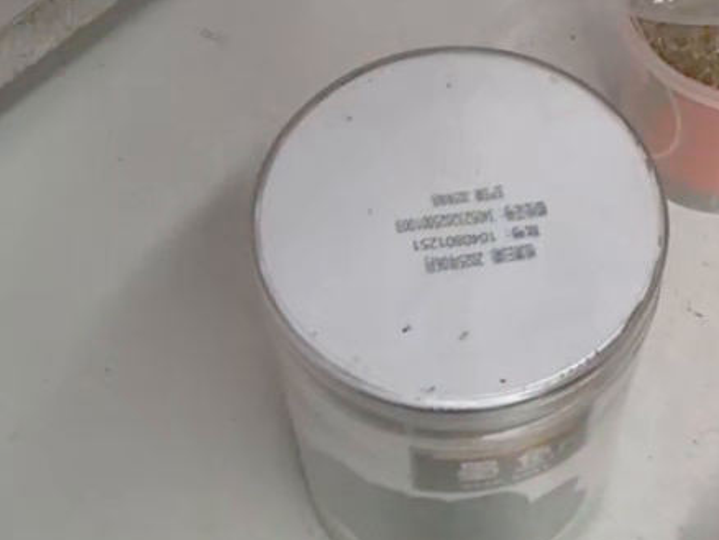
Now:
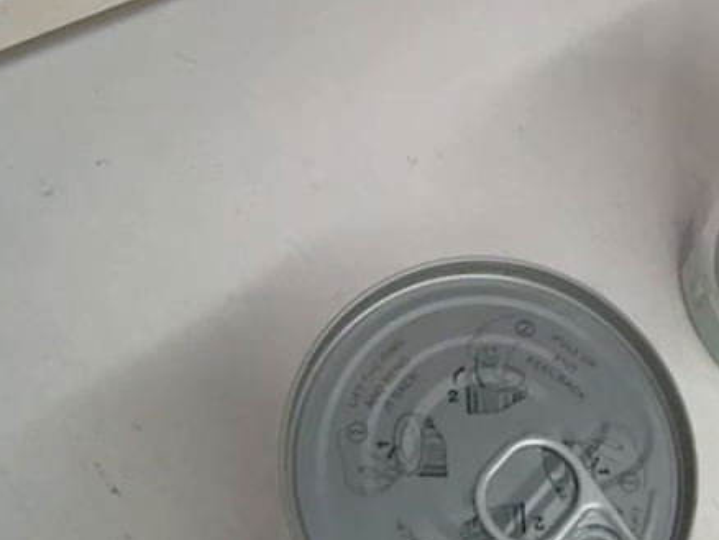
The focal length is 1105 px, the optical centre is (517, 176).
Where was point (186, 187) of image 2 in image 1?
out of view
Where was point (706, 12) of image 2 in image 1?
hidden
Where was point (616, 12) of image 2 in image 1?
[213, 185]
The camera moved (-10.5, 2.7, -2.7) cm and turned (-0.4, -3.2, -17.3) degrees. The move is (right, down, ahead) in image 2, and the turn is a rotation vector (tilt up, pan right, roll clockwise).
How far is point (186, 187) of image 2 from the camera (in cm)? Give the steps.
In image 1: out of view, so can't triangulate
Estimated depth ~ 30.1 cm
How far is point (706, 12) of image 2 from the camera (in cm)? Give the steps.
In image 1: hidden, so can't triangulate
Estimated depth ~ 38.0 cm
